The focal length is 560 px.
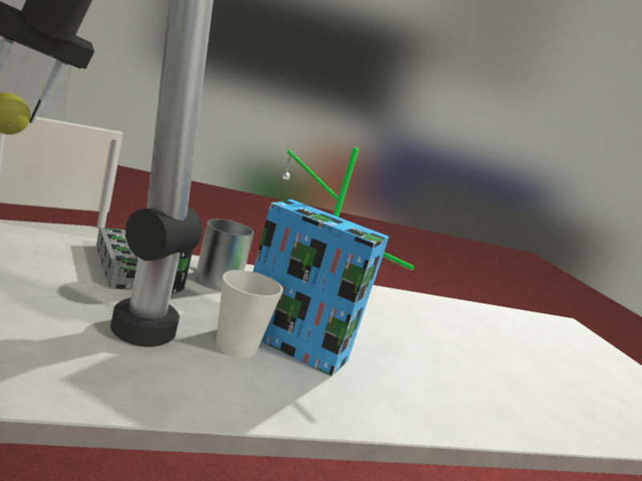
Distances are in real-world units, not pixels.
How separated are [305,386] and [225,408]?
0.139m

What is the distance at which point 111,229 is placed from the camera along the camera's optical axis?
104.5 centimetres

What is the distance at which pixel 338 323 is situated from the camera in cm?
81.2

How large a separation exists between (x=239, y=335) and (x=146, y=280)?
14.9 centimetres

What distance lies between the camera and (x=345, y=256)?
792mm

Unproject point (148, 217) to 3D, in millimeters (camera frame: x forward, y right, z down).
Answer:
(720, -223, -30)

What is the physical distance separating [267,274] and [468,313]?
61.6 cm

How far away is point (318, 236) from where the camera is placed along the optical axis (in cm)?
80.4

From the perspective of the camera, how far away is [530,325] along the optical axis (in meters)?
1.323

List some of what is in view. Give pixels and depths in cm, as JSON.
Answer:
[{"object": "mug", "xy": [222, 251], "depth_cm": 99.0}, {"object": "box", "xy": [317, 281], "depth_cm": 81.6}, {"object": "cup", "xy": [245, 311], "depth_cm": 77.4}]

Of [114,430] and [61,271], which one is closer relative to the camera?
[114,430]

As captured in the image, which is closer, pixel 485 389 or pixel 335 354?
pixel 335 354

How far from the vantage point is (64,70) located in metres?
0.828

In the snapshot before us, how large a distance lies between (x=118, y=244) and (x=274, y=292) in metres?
0.336

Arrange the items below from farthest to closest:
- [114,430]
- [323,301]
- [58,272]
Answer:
[58,272]
[323,301]
[114,430]

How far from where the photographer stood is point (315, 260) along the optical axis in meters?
0.812

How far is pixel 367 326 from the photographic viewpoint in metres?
1.045

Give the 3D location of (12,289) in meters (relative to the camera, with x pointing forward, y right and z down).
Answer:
(0.810, -0.448, 0.072)
